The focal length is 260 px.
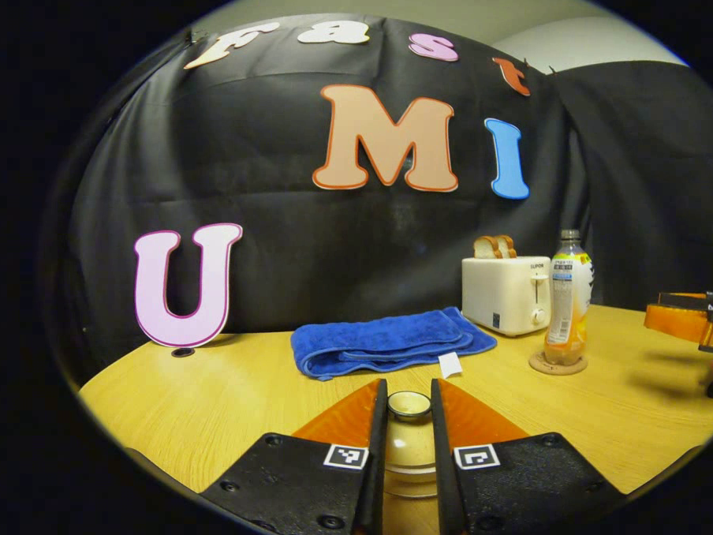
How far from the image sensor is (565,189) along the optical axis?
0.534m

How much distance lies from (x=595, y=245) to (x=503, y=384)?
68.0 cm

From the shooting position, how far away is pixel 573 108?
1.506 feet

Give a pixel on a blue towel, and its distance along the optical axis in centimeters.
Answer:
[387, 342], 37.8 centimeters

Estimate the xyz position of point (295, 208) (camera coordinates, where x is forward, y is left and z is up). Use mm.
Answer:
(511, 133, 138)

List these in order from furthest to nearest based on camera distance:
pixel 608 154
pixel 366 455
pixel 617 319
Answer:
pixel 608 154, pixel 617 319, pixel 366 455

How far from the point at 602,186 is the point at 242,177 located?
3.201 ft

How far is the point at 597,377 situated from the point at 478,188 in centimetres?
56.0

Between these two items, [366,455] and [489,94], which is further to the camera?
[489,94]

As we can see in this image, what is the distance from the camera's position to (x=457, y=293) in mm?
596

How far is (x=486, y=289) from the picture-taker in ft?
1.440

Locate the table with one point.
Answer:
(238, 391)

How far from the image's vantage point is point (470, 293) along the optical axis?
1.670 feet

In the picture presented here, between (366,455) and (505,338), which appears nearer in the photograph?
(366,455)

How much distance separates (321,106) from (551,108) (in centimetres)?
80.3

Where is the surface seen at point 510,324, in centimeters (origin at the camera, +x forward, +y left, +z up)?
(36.5, -26.1, -11.5)

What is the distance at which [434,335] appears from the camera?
0.381 meters

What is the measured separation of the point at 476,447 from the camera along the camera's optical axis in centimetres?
6.0

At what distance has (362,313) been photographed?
57.9 centimetres
